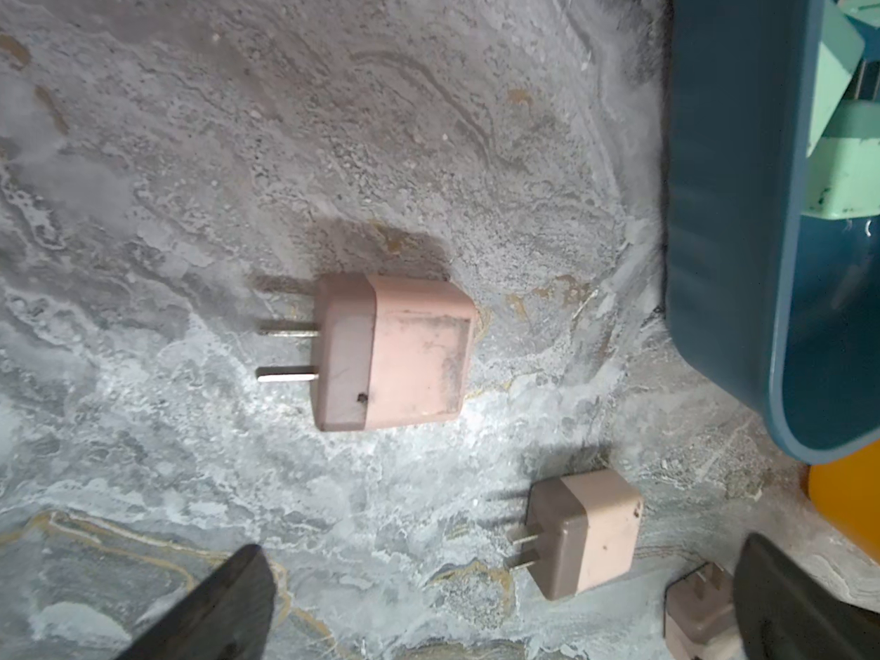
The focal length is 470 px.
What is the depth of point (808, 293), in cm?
24.3
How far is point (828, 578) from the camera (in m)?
0.359
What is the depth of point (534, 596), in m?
0.228
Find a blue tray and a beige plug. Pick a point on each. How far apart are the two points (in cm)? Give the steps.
Blue tray: at (844, 320), depth ~ 24.2 cm
Beige plug: at (581, 524), depth ~ 19.0 cm
Offset across the image ~ 16.1 cm
Depth offset = 24.2 - 19.0 = 5.2 cm
Straight-line distance = sqrt(offset across the image**2 + depth offset**2) = sqrt(16.1**2 + 5.2**2) = 16.9 cm
